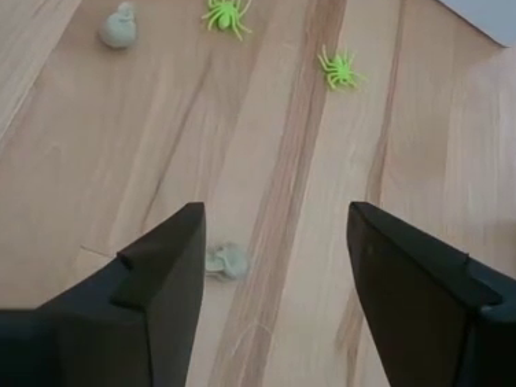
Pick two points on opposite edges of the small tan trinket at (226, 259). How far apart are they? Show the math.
Physical span ~ 1.6 cm
Endpoints: (226, 243), (226, 279)
Apparent span = 279 - 243 = 36 px
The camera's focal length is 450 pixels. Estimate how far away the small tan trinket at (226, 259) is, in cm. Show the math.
Depth = focal length * physical span / apparent span = 450 * 1.6 / 36 = 20.0 cm
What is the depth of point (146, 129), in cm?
20.9
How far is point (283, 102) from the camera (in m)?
0.25
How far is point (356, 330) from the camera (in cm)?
22.1
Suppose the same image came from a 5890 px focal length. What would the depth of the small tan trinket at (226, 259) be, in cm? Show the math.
Depth = focal length * physical span / apparent span = 5890 * 1.6 / 36 = 261.8 cm
